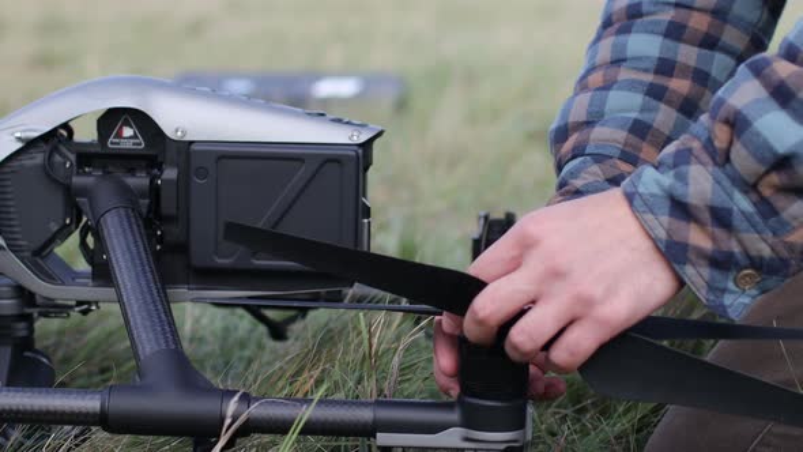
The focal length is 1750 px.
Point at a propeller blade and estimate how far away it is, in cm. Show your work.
Position in the image: (365, 268)
Endpoints: (223, 230), (474, 296)
Apparent size = sqrt((474 - 223)^2 + (296 - 230)^2) = 260 px
Physical size: about 14.0 cm
Distance from the camera = focal length * physical size / apparent size = 1750 * 14.0 / 260 = 94.2 cm
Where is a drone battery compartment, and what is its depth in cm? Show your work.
Position in the image: (271, 198)
Endpoints: (189, 208), (362, 187)
Apparent size = sqrt((362 - 189)^2 + (208 - 187)^2) = 174 px
Physical size: about 11.0 cm
Distance from the camera = focal length * physical size / apparent size = 1750 * 11.0 / 174 = 110.6 cm
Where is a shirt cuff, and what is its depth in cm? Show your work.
Position in the image: (707, 234)
Endpoints: (641, 166), (762, 293)
Apparent size = sqrt((762 - 641)^2 + (293 - 166)^2) = 175 px
Physical size: about 8.9 cm
Distance from the camera = focal length * physical size / apparent size = 1750 * 8.9 / 175 = 89.0 cm
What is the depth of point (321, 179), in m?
1.107
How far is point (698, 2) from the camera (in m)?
1.177
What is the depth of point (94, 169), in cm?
113.7
